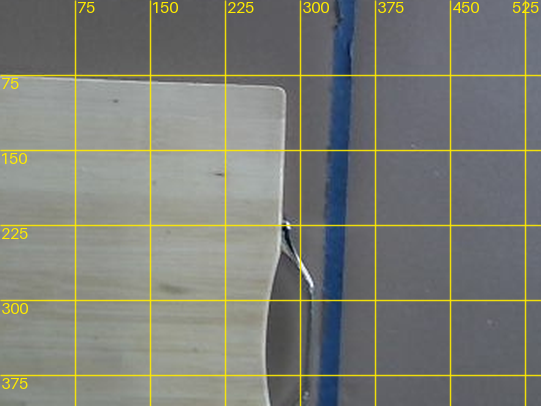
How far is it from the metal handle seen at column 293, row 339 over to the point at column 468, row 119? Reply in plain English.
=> Estimated: 143 mm.
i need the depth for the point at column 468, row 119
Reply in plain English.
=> 377 mm or so.
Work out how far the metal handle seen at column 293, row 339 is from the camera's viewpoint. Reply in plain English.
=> Depth: 374 mm.
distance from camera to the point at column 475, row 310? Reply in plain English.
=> Depth: 382 mm.
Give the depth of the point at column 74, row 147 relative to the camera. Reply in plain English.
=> The point at column 74, row 147 sits about 350 mm away.
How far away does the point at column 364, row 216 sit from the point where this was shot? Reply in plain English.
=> The depth is 375 mm.
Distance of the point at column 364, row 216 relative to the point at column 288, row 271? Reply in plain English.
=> That's roughly 47 mm.
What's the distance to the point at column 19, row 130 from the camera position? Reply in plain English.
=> I'd say 348 mm.
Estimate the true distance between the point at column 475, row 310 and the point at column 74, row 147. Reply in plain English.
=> It comes to 217 mm.
